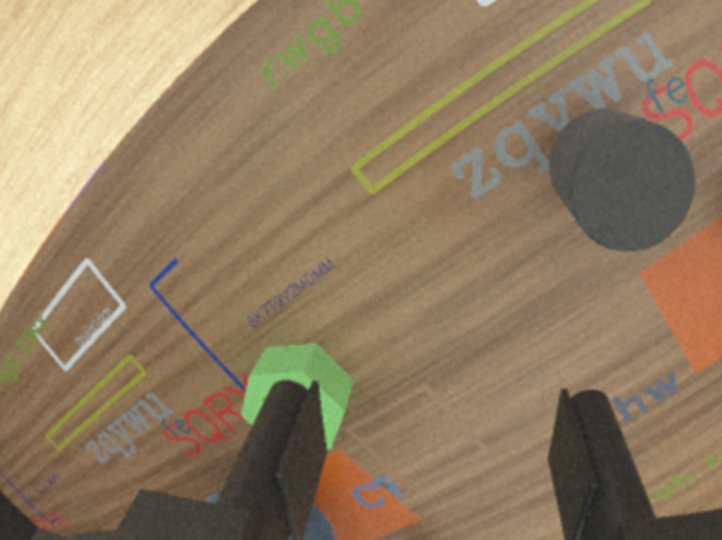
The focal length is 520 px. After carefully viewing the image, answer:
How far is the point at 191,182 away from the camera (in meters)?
0.19

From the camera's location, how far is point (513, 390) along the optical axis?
200 millimetres

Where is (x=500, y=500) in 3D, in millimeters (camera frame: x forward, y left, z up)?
(226, -64, -113)

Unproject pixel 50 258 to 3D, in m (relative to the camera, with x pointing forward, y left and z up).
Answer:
(0.216, 0.148, 0.004)

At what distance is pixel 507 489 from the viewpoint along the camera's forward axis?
223 mm

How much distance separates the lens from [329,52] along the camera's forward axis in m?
0.16

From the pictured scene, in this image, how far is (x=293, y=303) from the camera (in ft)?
0.66

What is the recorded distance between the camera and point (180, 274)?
0.20 meters

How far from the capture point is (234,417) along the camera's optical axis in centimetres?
23.1

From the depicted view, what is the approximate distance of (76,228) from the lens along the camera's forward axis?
207 millimetres

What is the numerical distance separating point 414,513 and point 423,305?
118 mm
